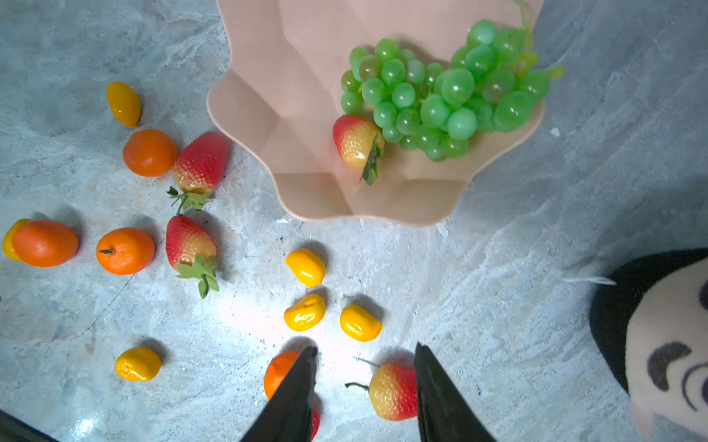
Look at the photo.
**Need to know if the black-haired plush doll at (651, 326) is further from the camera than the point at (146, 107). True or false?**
false

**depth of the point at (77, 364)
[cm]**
I'd estimate 25.7cm.

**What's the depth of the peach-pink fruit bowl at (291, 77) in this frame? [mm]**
236mm or so.

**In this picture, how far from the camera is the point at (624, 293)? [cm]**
The point at (624, 293) sits about 19.6cm away.

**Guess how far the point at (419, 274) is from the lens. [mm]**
Estimated at 240mm.

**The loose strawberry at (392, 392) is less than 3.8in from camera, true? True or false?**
false

